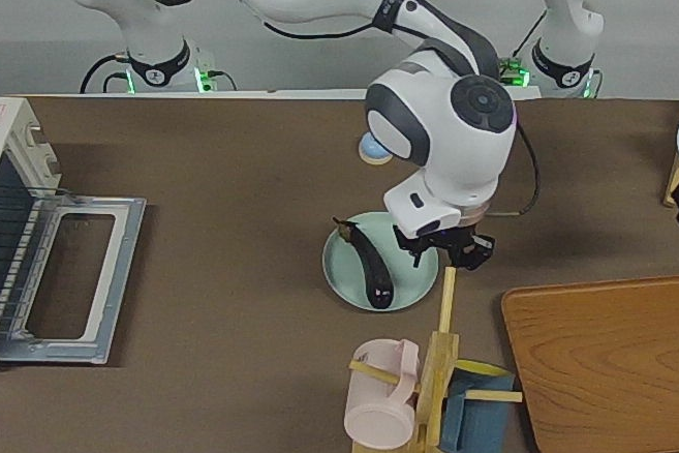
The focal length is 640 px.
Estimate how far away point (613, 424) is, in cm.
87.7
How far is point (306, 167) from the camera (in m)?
1.148
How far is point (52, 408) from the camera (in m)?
0.884
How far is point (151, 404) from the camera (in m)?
0.887
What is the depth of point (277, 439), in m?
0.864
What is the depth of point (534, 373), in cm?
91.5
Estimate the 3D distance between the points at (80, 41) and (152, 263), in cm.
112.6
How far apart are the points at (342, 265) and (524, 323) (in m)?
0.296
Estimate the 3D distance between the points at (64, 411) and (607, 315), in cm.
80.1
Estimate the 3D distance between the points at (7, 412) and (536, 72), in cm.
113.6
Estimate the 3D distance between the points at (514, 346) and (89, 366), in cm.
61.6
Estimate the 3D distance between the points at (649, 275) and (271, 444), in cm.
64.1
